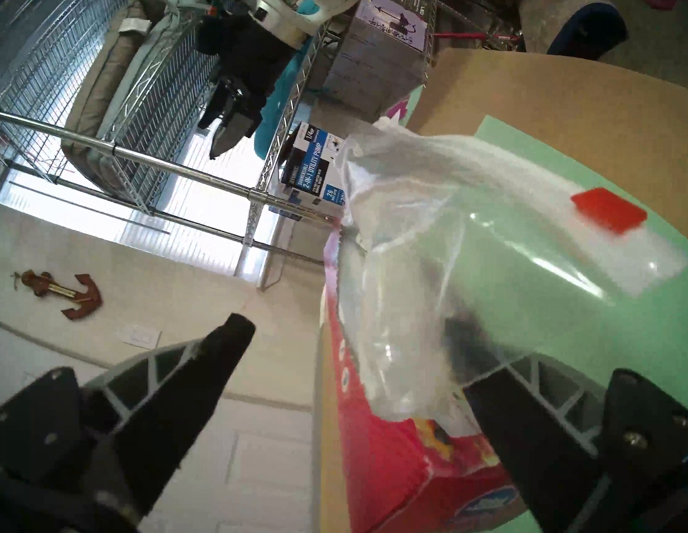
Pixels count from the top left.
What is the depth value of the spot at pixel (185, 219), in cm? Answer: ~103.2 centimeters
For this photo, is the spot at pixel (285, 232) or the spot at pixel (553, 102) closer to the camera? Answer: The spot at pixel (553, 102)
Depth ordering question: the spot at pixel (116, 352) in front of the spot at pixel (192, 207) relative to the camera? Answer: Yes
